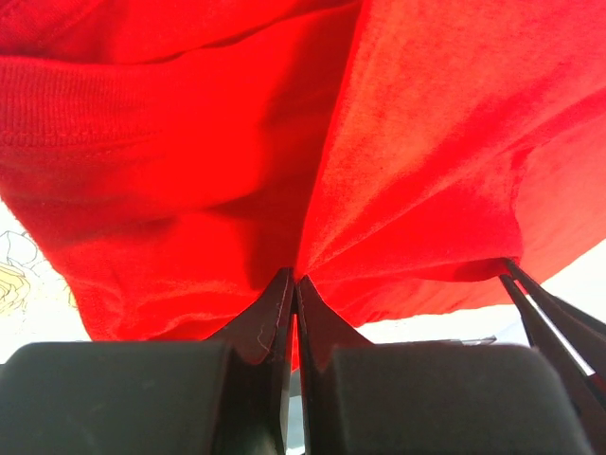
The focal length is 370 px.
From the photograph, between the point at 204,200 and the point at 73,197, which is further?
the point at 204,200

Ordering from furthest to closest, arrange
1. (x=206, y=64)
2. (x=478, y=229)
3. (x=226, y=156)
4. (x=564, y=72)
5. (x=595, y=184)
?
(x=595, y=184) → (x=478, y=229) → (x=564, y=72) → (x=226, y=156) → (x=206, y=64)

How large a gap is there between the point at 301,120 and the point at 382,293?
189 millimetres

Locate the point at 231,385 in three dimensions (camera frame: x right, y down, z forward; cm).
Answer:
(-0.6, 1.5, 3.6)

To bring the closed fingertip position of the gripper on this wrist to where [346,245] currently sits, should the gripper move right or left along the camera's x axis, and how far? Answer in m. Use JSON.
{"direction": "right", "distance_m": 0.025}

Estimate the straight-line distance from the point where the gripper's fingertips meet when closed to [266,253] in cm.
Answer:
2.2

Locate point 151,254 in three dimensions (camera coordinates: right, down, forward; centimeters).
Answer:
(-5.6, 0.9, 14.4)

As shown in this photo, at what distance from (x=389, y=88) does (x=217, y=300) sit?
0.391 feet

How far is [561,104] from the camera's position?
0.599 feet

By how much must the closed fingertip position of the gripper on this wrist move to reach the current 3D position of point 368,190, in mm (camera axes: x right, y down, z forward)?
(33, -36, 10)

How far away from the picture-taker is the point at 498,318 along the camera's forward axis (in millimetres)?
584

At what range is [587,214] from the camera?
14.05 inches

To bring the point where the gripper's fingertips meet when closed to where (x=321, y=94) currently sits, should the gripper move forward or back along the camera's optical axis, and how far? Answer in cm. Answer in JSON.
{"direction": "back", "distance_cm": 2.1}

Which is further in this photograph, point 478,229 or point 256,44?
point 478,229

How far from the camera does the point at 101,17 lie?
0.09 meters

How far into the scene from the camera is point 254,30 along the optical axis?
10.5cm

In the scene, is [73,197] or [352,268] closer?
[73,197]

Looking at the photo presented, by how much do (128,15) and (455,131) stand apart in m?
0.13

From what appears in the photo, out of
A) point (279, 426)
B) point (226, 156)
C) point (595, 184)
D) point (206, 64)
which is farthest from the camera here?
point (595, 184)

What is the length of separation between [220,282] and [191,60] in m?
0.09

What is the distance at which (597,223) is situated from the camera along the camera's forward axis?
0.39 meters

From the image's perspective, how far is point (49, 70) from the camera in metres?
0.09

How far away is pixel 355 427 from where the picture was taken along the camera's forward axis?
0.03m

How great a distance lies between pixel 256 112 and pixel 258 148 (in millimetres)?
14

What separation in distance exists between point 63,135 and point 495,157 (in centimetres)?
20.5

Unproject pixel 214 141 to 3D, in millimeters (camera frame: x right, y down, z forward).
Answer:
(-27, -30, 124)

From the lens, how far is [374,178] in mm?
158
